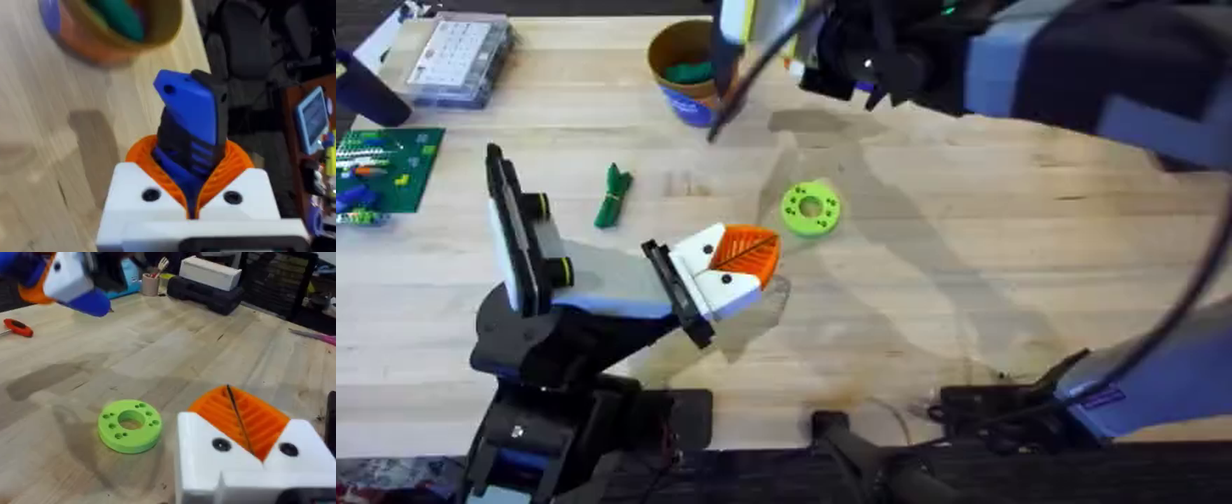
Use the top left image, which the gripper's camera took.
### Which one is more in the foreground, the surface at (80, 106) or the blue screwdriver at (187, 130)?
The blue screwdriver at (187, 130).

### From this vantage point, how far off is the bucket at (99, 47)? Round it.
About 28 centimeters.

### Determine the distance from the bucket at (99, 47) to the blue screwdriver at (187, 130). Round it.
Around 17 centimeters.

### Which one is closer to the lens, the surface at (3, 40) or the surface at (213, 17), in this image?
I'd say the surface at (3, 40).

